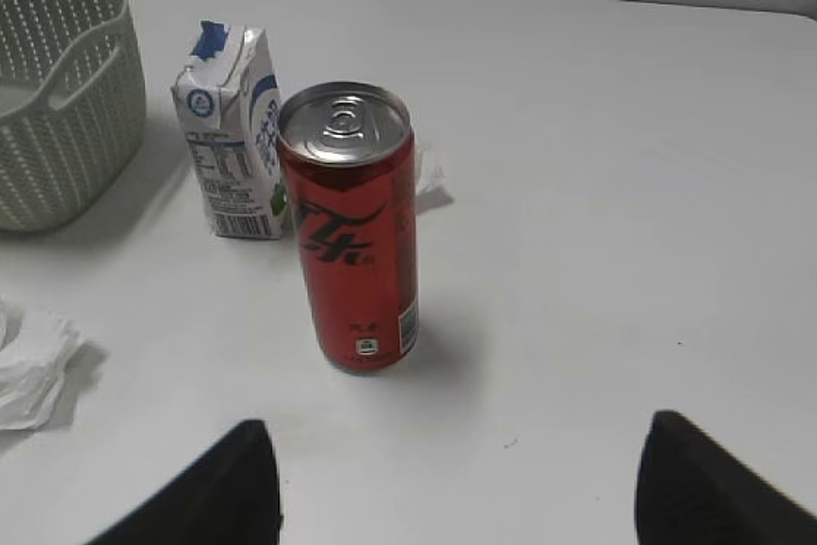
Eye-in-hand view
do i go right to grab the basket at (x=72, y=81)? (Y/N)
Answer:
N
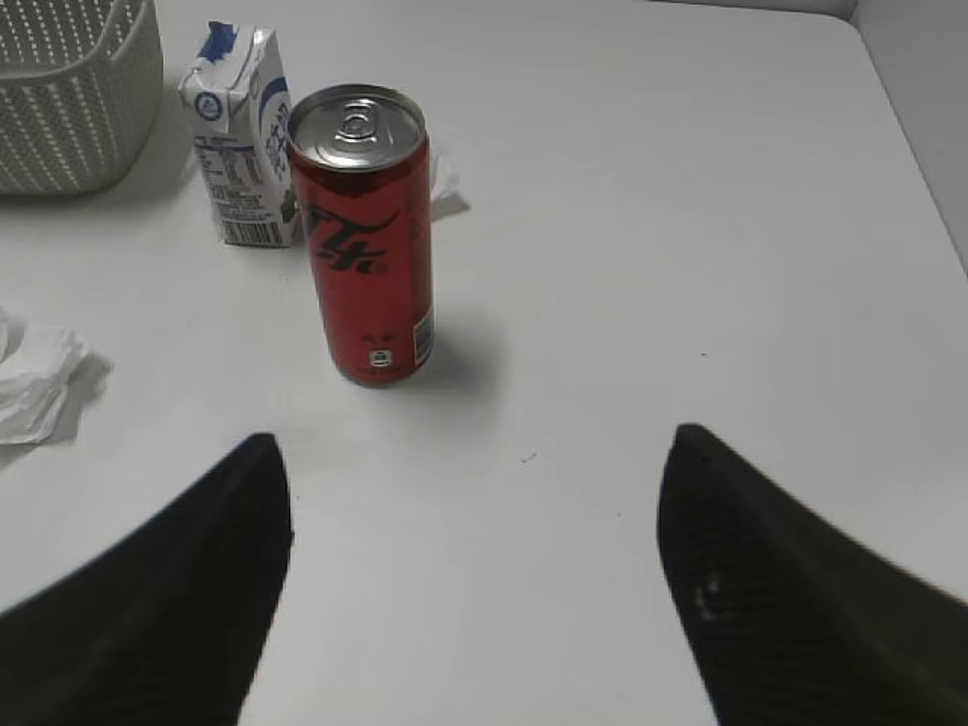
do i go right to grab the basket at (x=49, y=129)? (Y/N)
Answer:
N
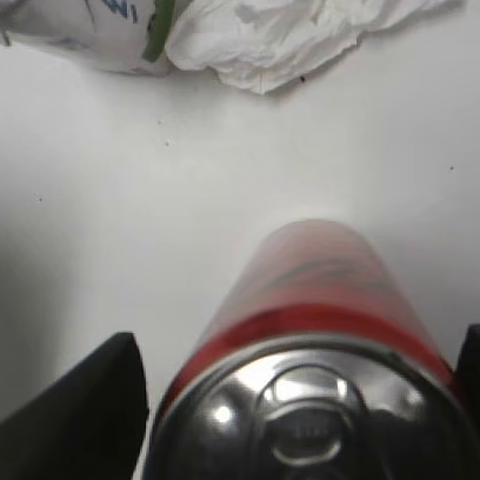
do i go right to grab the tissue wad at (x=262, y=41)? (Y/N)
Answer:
N
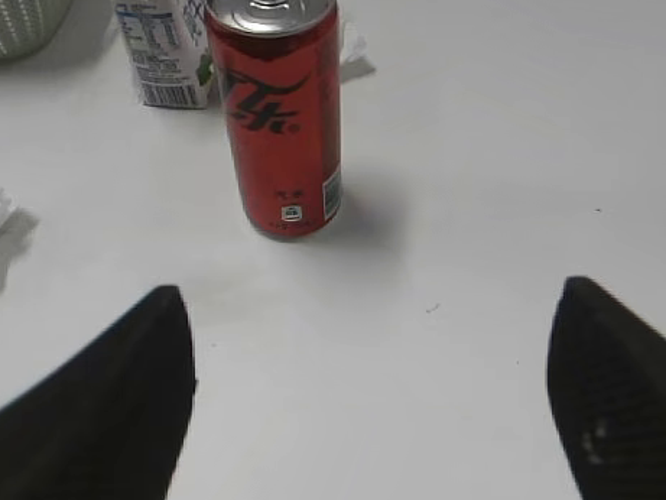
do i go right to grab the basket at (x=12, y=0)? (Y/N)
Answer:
N
